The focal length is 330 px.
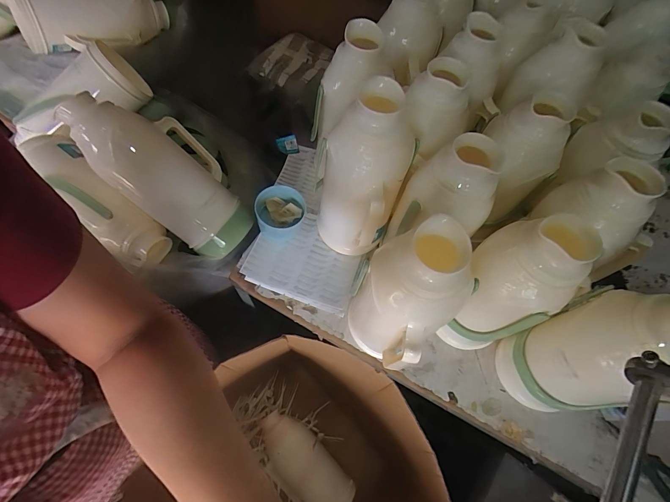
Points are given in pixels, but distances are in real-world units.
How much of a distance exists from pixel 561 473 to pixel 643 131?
606 mm

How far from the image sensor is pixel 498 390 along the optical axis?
66.0 cm

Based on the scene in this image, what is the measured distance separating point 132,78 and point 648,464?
1.374 m

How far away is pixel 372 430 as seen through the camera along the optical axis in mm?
1165

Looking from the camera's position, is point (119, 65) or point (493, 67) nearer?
point (493, 67)

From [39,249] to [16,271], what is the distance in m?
0.018

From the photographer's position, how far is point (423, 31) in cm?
75.0

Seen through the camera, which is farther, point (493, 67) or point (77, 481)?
point (493, 67)

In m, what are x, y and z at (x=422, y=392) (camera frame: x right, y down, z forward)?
(0.176, 0.285, 0.667)

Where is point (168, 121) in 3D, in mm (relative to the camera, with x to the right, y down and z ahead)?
(-358, -278, 714)

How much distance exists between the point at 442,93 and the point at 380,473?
1.143m

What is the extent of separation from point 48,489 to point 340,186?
1.807 feet

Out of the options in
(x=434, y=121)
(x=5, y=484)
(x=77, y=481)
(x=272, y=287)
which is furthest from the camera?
(x=272, y=287)

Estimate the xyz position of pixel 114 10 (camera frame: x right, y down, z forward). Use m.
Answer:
(-0.596, -0.652, 0.897)

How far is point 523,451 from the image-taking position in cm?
64.0

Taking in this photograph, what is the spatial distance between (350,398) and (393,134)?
1012 millimetres

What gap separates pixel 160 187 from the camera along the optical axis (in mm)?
670

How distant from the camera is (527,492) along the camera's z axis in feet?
2.071

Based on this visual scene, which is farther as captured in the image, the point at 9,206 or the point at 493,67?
the point at 493,67

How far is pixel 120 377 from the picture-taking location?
27.3 cm

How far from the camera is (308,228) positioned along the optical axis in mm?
777

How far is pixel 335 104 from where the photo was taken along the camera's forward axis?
0.649 metres

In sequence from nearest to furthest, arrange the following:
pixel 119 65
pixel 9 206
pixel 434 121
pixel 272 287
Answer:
pixel 9 206 → pixel 434 121 → pixel 272 287 → pixel 119 65
